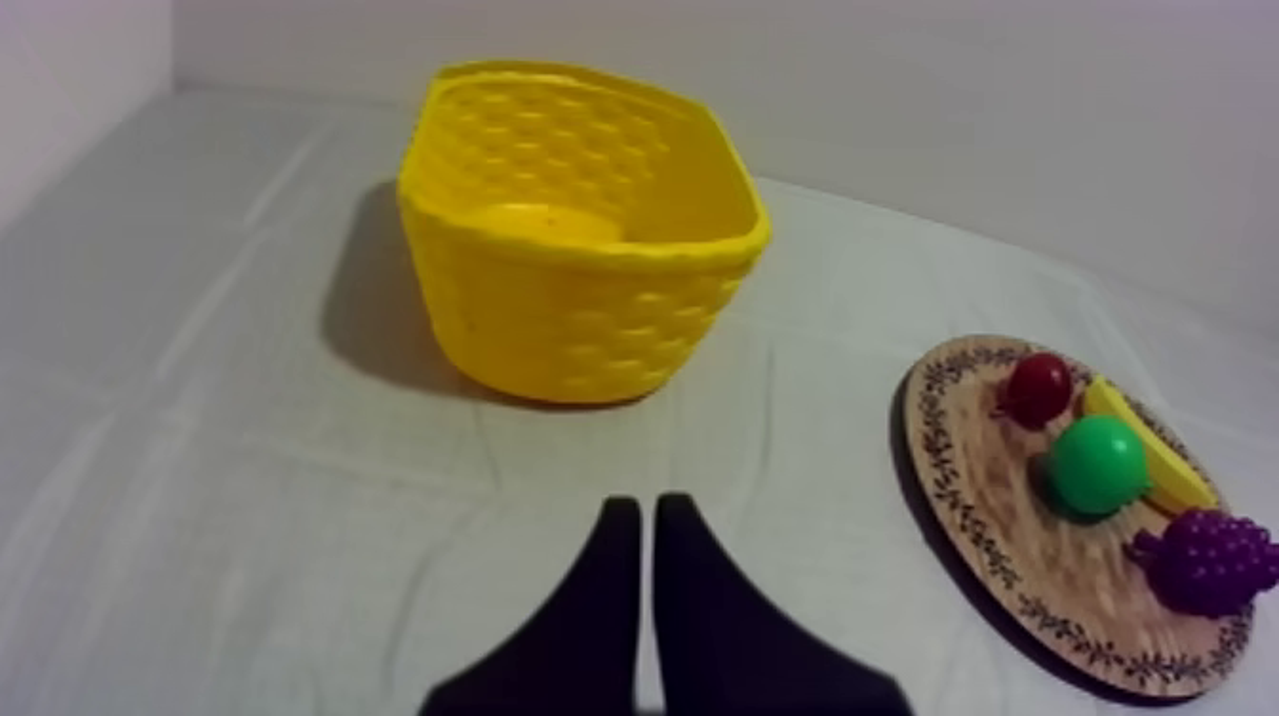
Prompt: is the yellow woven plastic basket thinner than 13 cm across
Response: no

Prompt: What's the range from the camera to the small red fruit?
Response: around 47.7 cm

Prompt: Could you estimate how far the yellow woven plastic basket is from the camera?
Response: around 55.6 cm

